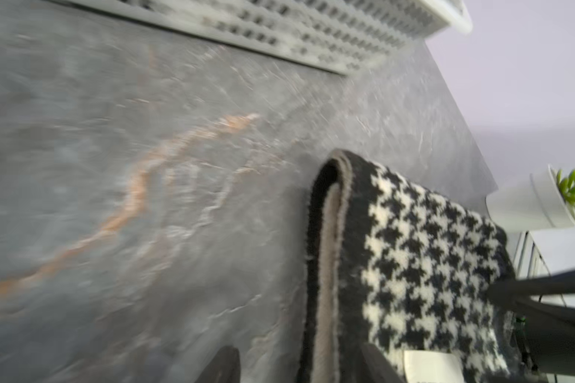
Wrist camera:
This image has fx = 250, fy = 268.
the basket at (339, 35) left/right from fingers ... right 1.4 inches
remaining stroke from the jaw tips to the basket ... 6.7 inches
